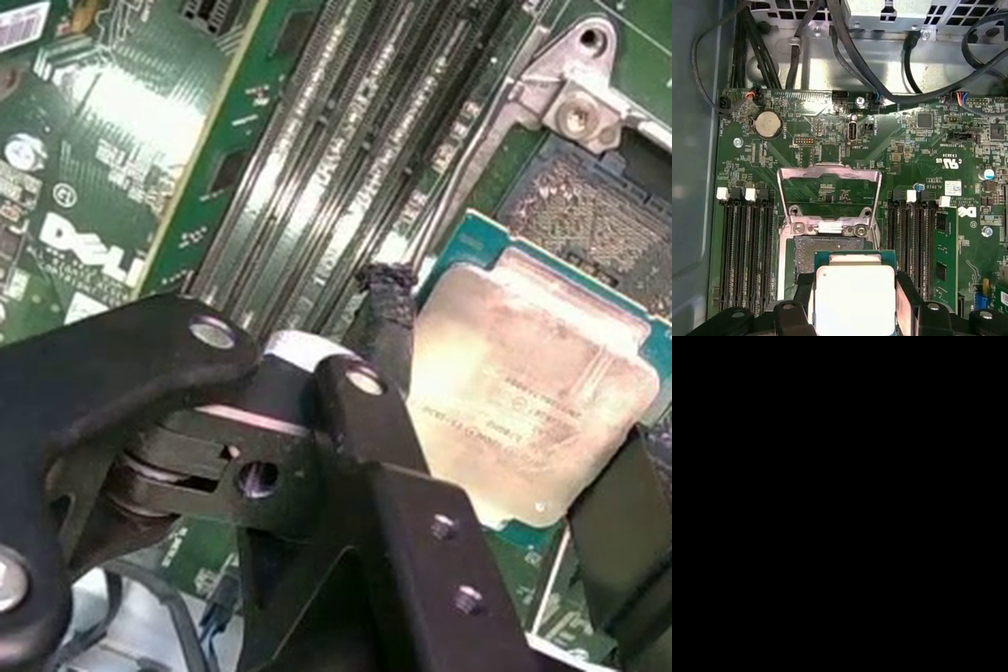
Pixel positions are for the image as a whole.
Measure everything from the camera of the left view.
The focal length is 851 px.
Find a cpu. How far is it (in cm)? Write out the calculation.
Location: (560, 389)
Edges: (416, 313), (616, 448)
Size in pixels = sqrt((616 - 416)^2 + (448 - 313)^2) = 241 px
Real size ≈ 4.3 cm
Depth = focal length * real size / size in pixels = 851 * 4.3 / 241 = 15.2 cm
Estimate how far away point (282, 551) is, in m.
0.109
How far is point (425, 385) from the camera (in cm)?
14.2
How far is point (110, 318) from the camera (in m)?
0.097
